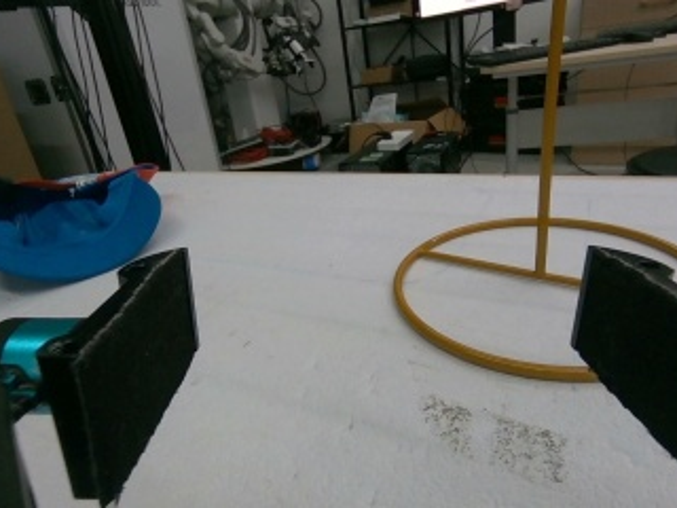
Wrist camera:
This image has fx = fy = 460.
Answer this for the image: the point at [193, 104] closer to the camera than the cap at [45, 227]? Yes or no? No.
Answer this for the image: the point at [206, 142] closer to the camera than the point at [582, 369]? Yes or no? No.
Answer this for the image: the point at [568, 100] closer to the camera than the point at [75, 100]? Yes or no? No.
